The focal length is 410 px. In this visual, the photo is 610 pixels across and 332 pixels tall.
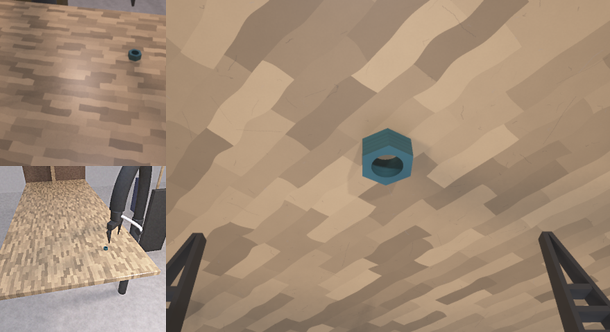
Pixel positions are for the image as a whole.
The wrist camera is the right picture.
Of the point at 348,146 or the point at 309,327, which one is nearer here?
the point at 348,146

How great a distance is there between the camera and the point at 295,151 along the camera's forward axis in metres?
0.221

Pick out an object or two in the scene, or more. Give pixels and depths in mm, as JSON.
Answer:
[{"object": "nut", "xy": [388, 167], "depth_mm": 225}]

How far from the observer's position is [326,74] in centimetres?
18.8

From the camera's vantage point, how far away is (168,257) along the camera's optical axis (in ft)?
0.936

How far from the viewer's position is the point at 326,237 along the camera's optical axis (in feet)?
0.912

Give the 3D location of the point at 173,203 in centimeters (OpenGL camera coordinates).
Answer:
(-12.9, -2.3, -24.5)

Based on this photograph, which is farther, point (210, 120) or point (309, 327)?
point (309, 327)

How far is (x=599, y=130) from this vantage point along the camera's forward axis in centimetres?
22.3

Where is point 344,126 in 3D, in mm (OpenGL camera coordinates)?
(-23, 20, -211)

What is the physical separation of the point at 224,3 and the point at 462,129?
4.95 inches

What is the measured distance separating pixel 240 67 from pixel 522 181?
6.63 inches

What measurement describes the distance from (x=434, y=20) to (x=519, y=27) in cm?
3.7

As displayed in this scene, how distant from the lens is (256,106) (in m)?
0.198

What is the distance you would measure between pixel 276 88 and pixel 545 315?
1.067ft

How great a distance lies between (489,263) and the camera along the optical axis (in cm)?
31.3

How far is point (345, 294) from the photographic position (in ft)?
1.106
